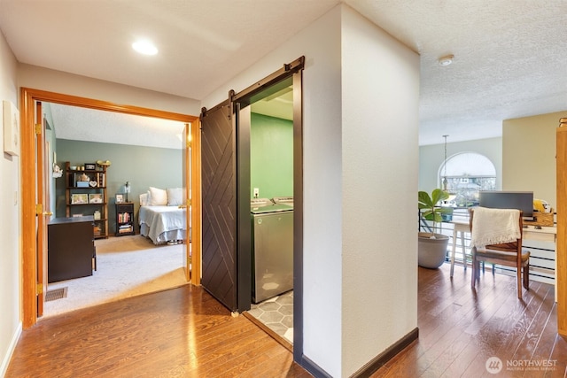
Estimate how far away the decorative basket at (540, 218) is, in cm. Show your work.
Edges: (523, 218), (554, 219)
Real size ≈ 37.5 cm
Size in the image = √((554 − 523)² + (219 − 218)²) = 31 px
Focal length ≈ 260 px
Distance = focal length × real size ÷ size in the image = 260 × 37.5 ÷ 31 = 314.5 cm
